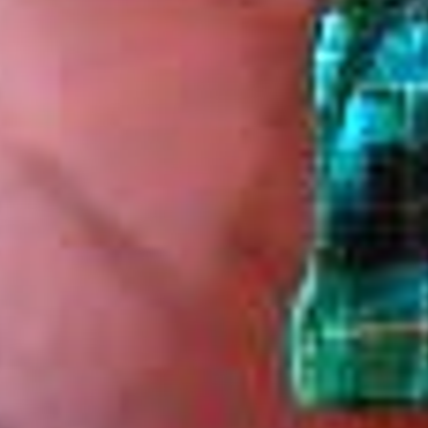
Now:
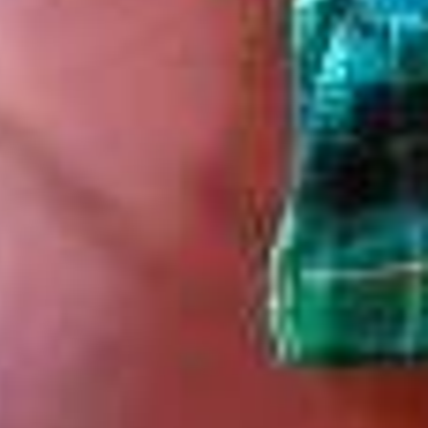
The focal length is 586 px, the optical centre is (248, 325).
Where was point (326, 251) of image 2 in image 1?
[343, 307]
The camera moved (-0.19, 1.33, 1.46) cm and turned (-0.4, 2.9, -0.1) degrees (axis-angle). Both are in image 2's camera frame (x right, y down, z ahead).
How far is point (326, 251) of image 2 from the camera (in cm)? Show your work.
In image 1: (343, 307)
Lens distortion: small
Without the rotation = (343, 307) rotated by (0.4, -2.9, 0.1) degrees = (313, 303)
Disparity in y = 303 - 251 = 52 px
Pixels from centre = 303 - 325 = -22 px
Depth = (focal length · move down - pixels from centre · move ahead) / disparity = (586 · 1.33 - (-22) · 1.46) / 52 = (779.38 - (-32.12)) / 52 = 811.5 / 52 = 15.6 cm
